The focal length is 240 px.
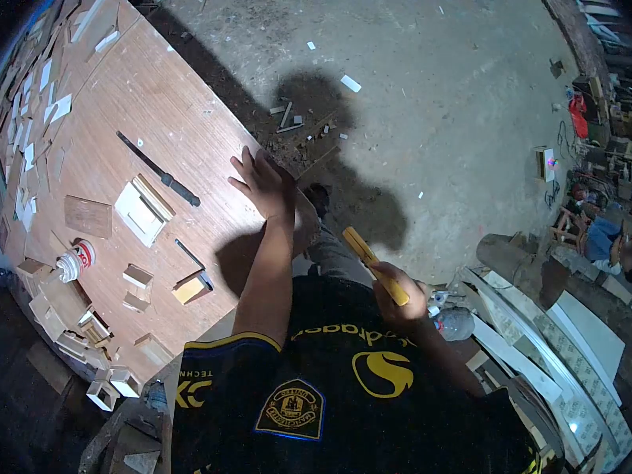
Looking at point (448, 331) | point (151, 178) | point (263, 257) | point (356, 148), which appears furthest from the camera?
point (448, 331)

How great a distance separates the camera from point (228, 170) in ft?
1.61

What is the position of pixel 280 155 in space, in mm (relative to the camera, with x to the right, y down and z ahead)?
(-186, -420, 1203)

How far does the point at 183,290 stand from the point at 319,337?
0.41 m

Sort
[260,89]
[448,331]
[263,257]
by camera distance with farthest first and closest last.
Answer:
[448,331]
[260,89]
[263,257]

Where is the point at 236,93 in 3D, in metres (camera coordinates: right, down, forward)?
(-0.425, -0.754, 1.072)

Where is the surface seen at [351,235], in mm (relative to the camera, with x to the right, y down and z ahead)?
(53, -3, 362)

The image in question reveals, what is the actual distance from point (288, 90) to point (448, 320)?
1882 mm

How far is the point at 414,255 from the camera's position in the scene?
1.53 m

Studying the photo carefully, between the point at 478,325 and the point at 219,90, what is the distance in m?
2.55

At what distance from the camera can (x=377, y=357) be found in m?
0.29

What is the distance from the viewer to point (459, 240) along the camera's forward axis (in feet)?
5.21

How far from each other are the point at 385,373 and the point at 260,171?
0.41 meters

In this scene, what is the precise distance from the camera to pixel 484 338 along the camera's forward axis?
1593 millimetres

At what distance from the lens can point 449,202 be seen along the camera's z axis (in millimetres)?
1446

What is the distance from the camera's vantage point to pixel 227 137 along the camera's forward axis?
1.532 feet

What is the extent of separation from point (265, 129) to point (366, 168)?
23.03 inches

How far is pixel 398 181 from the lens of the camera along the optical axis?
1.35 meters

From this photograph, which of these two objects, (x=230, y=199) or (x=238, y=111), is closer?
(x=230, y=199)

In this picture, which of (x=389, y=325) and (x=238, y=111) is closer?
(x=389, y=325)

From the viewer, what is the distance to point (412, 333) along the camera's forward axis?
337mm

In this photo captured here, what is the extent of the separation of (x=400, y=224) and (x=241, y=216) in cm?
114.6
